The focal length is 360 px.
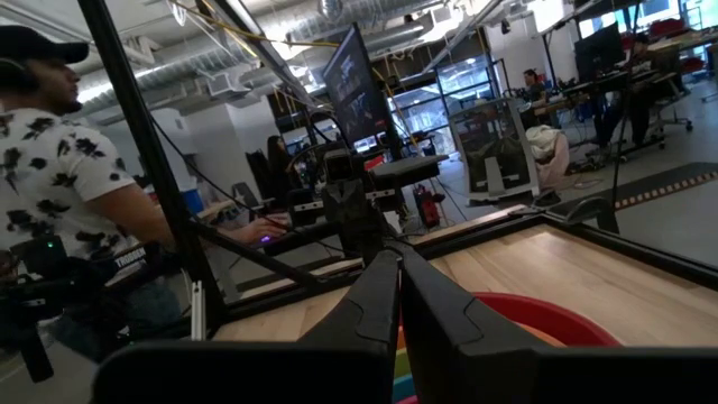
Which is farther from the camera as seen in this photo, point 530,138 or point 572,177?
point 572,177

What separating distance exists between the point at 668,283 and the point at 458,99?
5.149 m

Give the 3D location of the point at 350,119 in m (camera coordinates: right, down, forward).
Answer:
(-0.046, -0.341, 1.467)

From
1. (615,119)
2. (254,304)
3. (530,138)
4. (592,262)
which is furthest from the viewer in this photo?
(615,119)

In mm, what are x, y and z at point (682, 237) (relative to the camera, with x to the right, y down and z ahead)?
(1907, 195, 2148)

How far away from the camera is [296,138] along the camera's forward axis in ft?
17.375

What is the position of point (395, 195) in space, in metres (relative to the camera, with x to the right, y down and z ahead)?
(0.057, -0.015, 0.623)

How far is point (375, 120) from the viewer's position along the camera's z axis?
126.0 centimetres

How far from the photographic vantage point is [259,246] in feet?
3.804

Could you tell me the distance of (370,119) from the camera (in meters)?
1.294

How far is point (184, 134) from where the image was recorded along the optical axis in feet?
16.724

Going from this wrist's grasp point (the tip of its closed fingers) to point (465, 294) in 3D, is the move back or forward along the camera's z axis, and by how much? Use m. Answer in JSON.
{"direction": "back", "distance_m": 0.032}

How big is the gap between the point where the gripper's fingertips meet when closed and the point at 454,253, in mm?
688

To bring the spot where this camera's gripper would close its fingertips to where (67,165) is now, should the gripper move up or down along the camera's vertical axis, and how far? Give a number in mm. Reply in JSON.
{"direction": "up", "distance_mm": 112}

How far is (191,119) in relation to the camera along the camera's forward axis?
5149 mm

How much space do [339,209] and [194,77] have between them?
511.6 centimetres

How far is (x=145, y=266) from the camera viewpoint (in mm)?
800

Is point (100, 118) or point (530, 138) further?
point (100, 118)

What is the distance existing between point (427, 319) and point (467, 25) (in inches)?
228.00

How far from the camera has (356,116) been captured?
1407 millimetres

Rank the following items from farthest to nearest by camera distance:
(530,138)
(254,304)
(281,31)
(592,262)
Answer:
(281,31) → (530,138) → (254,304) → (592,262)

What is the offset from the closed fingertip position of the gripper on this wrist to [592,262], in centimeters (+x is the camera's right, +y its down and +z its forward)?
(34.4, 7.0, 44.6)

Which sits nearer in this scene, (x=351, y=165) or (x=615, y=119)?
(x=351, y=165)

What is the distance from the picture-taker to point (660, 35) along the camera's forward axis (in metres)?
4.108

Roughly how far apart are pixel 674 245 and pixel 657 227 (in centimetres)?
30.4

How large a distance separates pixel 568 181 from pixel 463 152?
174.8cm

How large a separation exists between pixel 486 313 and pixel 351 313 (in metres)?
0.025
